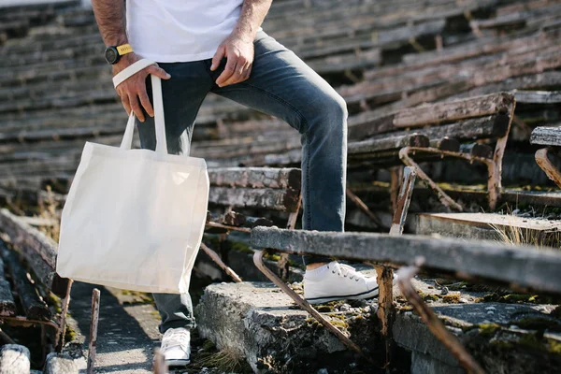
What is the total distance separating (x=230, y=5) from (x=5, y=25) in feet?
45.9

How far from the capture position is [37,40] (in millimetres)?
13586

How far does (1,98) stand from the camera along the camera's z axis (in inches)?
442

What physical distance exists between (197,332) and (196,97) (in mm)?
1146

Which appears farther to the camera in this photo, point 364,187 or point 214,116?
point 214,116

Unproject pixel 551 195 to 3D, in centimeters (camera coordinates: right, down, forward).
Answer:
(137, 4, 301)

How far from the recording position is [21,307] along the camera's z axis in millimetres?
3504

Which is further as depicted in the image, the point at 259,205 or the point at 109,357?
the point at 259,205

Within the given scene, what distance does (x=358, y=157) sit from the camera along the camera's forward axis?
12.8ft

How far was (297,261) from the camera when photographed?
354 cm

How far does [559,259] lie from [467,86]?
4.29 m

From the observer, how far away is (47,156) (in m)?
9.01

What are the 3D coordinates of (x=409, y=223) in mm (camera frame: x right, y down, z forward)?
(836, 238, 3840)

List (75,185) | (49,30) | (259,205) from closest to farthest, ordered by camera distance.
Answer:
(75,185)
(259,205)
(49,30)

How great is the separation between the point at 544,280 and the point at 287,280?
6.95ft

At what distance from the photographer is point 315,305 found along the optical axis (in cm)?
224

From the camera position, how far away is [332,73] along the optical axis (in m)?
8.91

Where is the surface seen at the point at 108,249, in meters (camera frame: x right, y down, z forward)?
(-0.56, 0.20, 1.95)

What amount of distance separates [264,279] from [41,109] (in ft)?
28.8

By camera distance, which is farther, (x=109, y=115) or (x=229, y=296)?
(x=109, y=115)

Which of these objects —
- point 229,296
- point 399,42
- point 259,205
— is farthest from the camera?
point 399,42

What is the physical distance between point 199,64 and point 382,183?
2765mm

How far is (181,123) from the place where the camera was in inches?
91.9
